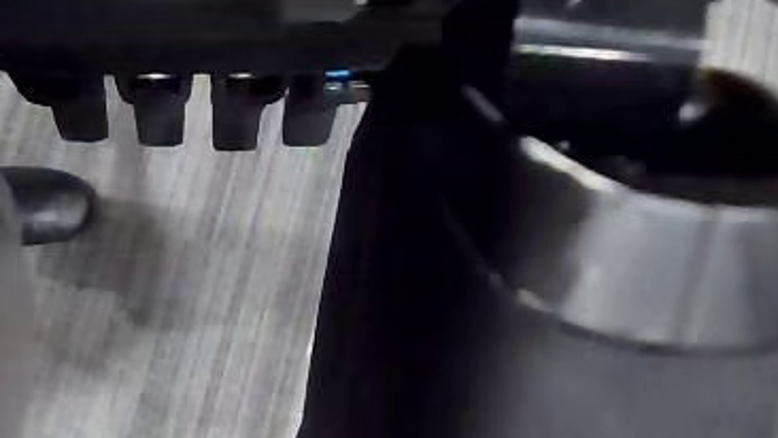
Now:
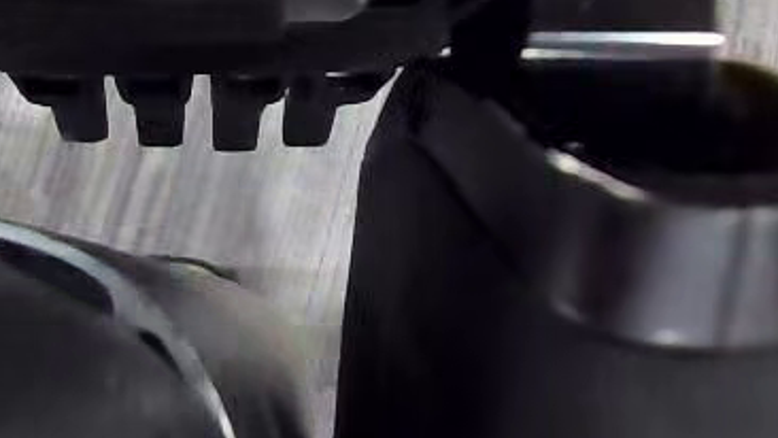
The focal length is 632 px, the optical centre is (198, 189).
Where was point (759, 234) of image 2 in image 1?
moved
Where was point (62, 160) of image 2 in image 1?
out of view
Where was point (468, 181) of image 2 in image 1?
on the gripper
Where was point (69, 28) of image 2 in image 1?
on the gripper
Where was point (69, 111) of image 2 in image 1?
on the gripper
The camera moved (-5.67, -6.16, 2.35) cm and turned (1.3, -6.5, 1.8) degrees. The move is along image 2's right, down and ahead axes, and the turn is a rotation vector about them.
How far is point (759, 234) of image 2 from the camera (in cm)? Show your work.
Match in image 1: it moved, so can't triangulate
Depth by eye ≈ 4.2 cm
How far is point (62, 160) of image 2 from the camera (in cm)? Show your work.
Match in image 1: out of view, so can't triangulate
Depth by eye ≈ 59.7 cm
